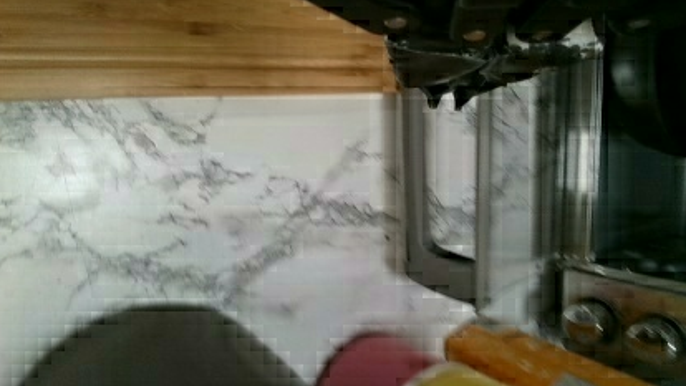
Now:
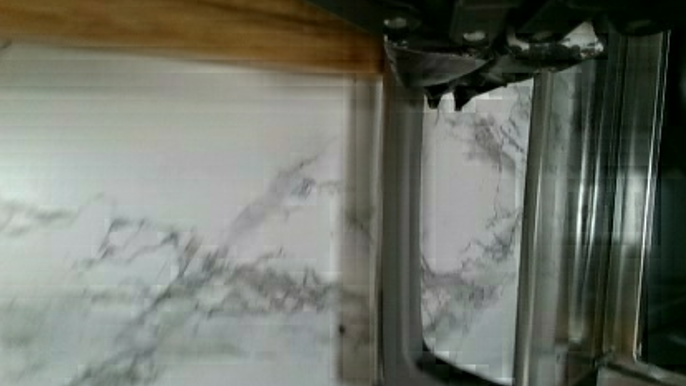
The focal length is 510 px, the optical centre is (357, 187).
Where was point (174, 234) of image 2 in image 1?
[297, 183]
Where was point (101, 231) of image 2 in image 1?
[265, 182]
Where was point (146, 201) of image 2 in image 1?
[283, 167]
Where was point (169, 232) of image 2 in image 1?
[294, 182]
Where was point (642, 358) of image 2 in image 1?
[593, 262]
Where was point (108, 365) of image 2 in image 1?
[272, 247]
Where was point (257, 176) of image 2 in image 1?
[335, 152]
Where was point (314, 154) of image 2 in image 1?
[364, 138]
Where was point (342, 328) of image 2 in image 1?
[387, 237]
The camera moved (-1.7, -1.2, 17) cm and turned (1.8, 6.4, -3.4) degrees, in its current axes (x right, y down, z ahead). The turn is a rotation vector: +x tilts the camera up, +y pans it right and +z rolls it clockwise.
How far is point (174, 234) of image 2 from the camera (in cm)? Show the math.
In image 1: (297, 183)
Lens distortion: small
Without the rotation = (297, 183) rotated by (-1.8, -6.4, 3.4) degrees = (238, 194)
Parallax in x = 238 − 174 = 64 px
Pixels from centre = 238 − 357 = -119 px
Depth = (focal length × move right − pixels from centre × move ahead) / parallax = (510 × (-1.7) − (-119) × 17) / 64 = (-867 − (-2023)) / 64 = 1156 / 64 = 18.1 cm
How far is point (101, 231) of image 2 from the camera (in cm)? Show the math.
In image 1: (265, 182)
Lens distortion: small
Without the rotation = (265, 182) rotated by (-1.8, -6.4, 3.4) degrees = (205, 191)
Parallax in x = 205 − 101 = 104 px
Pixels from centre = 205 − 357 = -152 px
Depth = (focal length × move right − pixels from centre × move ahead) / parallax = (510 × (-1.7) − (-152) × 17) / 104 = (-867 − (-2584)) / 104 = 1717 / 104 = 16.5 cm
